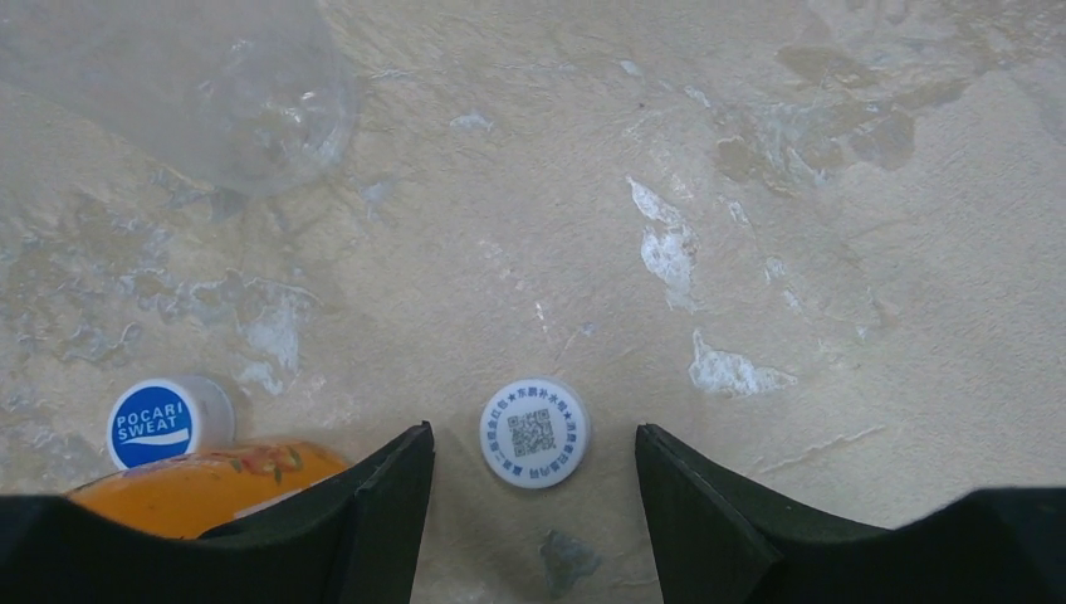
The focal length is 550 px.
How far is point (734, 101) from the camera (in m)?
0.165
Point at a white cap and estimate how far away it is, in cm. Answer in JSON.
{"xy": [534, 418], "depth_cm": 14.6}
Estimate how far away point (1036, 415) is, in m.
0.147
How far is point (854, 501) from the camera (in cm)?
14.8
